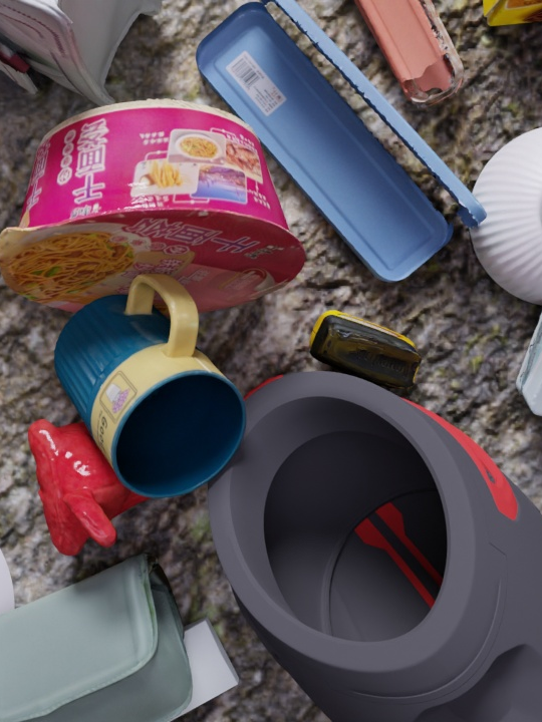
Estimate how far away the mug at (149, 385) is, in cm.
53.9
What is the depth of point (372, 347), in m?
0.57
